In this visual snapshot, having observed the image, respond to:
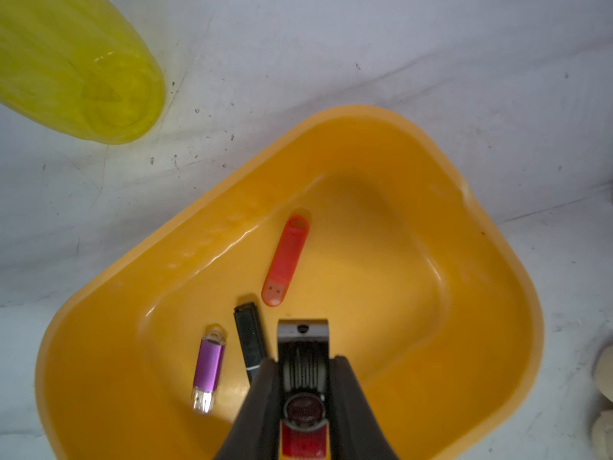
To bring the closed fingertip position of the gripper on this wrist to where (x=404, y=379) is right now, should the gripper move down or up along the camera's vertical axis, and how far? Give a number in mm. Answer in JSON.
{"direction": "down", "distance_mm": 42}

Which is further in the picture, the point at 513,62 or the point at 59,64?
the point at 513,62

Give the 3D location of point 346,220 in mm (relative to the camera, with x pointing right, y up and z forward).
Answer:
(29, 6, 190)

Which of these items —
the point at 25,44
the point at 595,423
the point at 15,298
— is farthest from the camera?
the point at 15,298

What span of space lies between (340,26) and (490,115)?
131mm

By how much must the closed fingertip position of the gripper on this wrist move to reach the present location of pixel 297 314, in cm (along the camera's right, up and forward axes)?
(-0.6, -0.9, 9.3)

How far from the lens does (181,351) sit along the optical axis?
0.19 meters

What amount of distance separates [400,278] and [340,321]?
5.1 centimetres

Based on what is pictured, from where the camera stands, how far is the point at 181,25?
210 millimetres

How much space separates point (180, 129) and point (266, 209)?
0.10 metres

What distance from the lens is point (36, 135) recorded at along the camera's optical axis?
0.21 metres

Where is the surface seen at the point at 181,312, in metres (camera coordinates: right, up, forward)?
(-0.095, -0.058, 0.195)

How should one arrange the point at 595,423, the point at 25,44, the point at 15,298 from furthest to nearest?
the point at 15,298 > the point at 595,423 > the point at 25,44

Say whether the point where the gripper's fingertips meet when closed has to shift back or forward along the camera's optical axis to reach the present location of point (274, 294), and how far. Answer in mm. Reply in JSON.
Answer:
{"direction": "forward", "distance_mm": 87}

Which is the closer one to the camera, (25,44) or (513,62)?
(25,44)

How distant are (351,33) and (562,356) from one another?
0.27m

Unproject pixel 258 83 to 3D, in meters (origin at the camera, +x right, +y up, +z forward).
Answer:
(-0.039, 0.109, 0.203)

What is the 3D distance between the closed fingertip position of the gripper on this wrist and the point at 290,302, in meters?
0.10

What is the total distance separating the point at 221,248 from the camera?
0.638 ft

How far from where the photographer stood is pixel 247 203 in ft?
0.54

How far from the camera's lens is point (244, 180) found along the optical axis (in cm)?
13.6

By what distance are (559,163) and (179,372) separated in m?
0.31

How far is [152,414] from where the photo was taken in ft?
0.61

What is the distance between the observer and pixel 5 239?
0.21 metres

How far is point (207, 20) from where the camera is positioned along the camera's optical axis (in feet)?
0.68

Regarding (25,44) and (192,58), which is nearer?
(25,44)

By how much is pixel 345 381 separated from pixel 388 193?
13.5 cm
